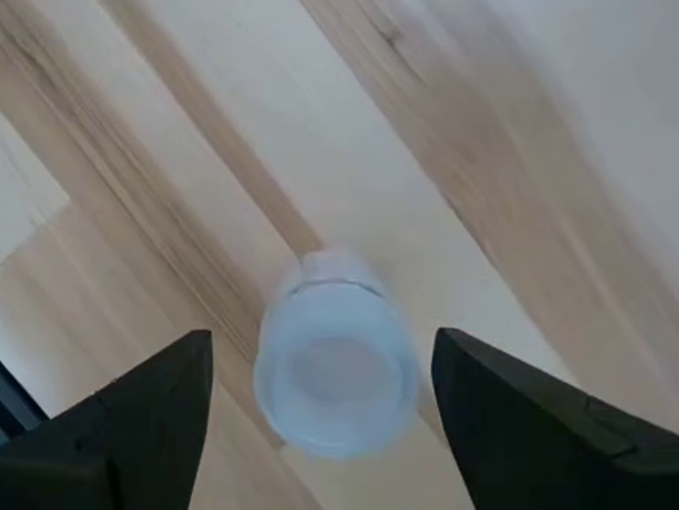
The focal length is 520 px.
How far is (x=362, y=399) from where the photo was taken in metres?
0.10

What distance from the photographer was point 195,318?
6.18 inches

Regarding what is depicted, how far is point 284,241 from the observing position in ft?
0.51

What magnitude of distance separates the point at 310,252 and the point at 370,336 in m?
0.06

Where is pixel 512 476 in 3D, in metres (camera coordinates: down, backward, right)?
(0.033, -0.081, 0.025)

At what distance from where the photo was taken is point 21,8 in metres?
0.14

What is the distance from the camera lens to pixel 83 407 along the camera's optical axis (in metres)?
0.07

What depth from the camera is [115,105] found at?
5.72 inches

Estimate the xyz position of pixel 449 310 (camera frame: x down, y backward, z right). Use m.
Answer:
(0.017, -0.161, 0.032)

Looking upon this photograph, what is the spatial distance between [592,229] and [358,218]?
0.07m

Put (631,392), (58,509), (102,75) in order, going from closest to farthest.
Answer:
(58,509)
(102,75)
(631,392)

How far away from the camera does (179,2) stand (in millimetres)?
142

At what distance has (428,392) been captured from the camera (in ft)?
0.54

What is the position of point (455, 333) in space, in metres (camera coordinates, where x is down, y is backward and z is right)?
(0.016, -0.107, 0.023)

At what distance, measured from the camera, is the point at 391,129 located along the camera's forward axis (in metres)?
0.15

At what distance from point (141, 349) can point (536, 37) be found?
0.14 m

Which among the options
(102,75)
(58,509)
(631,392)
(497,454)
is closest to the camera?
(58,509)

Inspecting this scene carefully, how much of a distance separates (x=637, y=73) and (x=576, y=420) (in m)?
0.12

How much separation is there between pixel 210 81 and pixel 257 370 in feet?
0.28

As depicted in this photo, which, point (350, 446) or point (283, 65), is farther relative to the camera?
point (283, 65)

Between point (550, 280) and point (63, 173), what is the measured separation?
146mm

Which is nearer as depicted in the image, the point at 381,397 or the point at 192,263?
the point at 381,397
